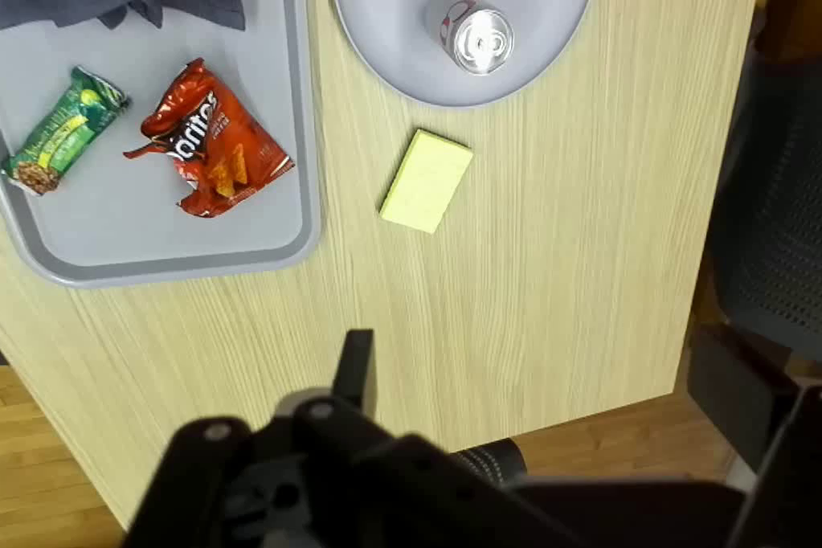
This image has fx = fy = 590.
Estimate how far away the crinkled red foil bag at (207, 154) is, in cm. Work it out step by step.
Physical size ≈ 11.8 cm
Endpoints: (160, 103), (246, 198)
Apparent size = √((246 - 160)² + (198 - 103)²) = 128 px
Distance from the camera = focal length · physical size / apparent size = 590 · 11.8 / 128 = 54.4 cm
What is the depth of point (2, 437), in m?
1.582
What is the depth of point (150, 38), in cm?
53.1
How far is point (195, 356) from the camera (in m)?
0.738
